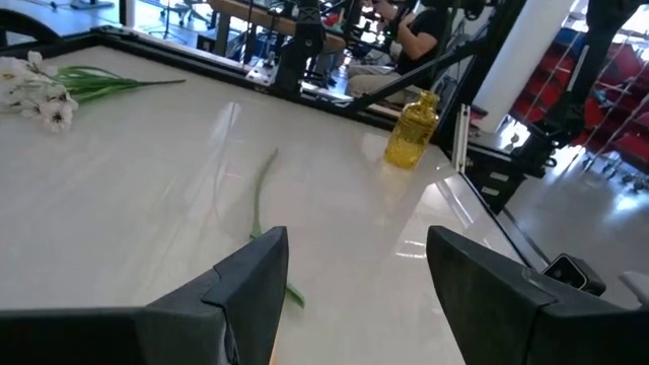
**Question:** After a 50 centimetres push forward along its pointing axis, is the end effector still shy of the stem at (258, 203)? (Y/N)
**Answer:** N.

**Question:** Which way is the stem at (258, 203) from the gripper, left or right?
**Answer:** From what I can see, left.

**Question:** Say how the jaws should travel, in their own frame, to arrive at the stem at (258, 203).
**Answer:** It's 9.1 centimetres to the left, 9.1 centimetres down and 24.8 centimetres forward.

